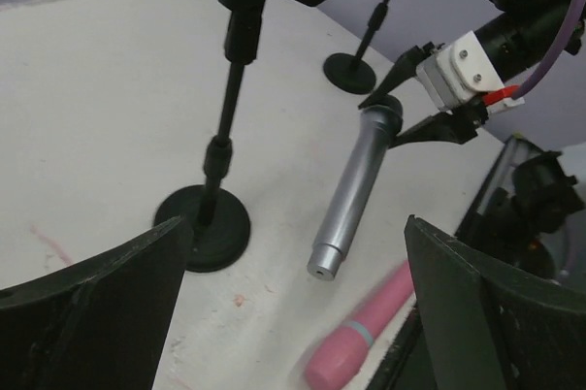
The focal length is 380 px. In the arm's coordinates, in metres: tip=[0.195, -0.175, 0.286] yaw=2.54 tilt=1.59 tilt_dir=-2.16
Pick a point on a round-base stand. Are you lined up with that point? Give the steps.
Round-base stand: pixel (220, 243)
Where the gripper would land, going straight down: (204, 386)
Error right in the image: about -0.010 m (as if seen from straight overhead; perspective puts the point's pixel right of the landing spot)
Error up in the image: about 0.141 m
Image right, in the arm's axes = (cos(yaw), sin(yaw)) = (cos(2.54), sin(2.54)) = (-0.824, 0.566)
Image up, in the arm's axes = (-sin(yaw), cos(yaw)) = (-0.566, -0.824)
Move = error right * image right + error up * image up = -0.010 * (-0.824, 0.566) + 0.141 * (-0.566, -0.824) = (-0.072, -0.122) m
Goal = tip + move = (0.195, -0.175) + (-0.072, -0.122) = (0.123, -0.297) m
Distance to move = sqrt((-0.072)^2 + (-0.122)^2) = 0.142 m
Lined up (within 0.02 m)? 0.142 >= 0.02, so no
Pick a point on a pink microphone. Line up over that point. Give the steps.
Pink microphone: pixel (337, 361)
Where the gripper would land, going straight down: (204, 386)
Error right in the image: about 0.114 m
Error up in the image: about 0.023 m
Image right, in the arm's axes = (cos(yaw), sin(yaw)) = (cos(2.54), sin(2.54)) = (-0.824, 0.566)
Image up, in the arm's axes = (-sin(yaw), cos(yaw)) = (-0.566, -0.824)
Move = error right * image right + error up * image up = 0.114 * (-0.824, 0.566) + 0.023 * (-0.566, -0.824) = (-0.107, 0.046) m
Goal = tip + move = (0.195, -0.175) + (-0.107, 0.046) = (0.088, -0.129) m
Distance to move = sqrt((-0.107)^2 + 0.046^2) = 0.116 m
Lined up before moving (within 0.02 m)? 0.116 >= 0.02, so no
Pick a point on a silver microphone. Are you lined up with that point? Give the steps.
Silver microphone: pixel (380, 118)
Where the gripper would land, going straight down: (204, 386)
Error right in the image: about 0.120 m
Error up in the image: about 0.233 m
Image right, in the arm's axes = (cos(yaw), sin(yaw)) = (cos(2.54), sin(2.54)) = (-0.824, 0.566)
Image up, in the arm's axes = (-sin(yaw), cos(yaw)) = (-0.566, -0.824)
Move = error right * image right + error up * image up = 0.120 * (-0.824, 0.566) + 0.233 * (-0.566, -0.824) = (-0.231, -0.124) m
Goal = tip + move = (0.195, -0.175) + (-0.231, -0.124) = (-0.036, -0.299) m
Distance to move = sqrt((-0.231)^2 + (-0.124)^2) = 0.262 m
Lined up (within 0.02 m)? 0.262 >= 0.02, so no
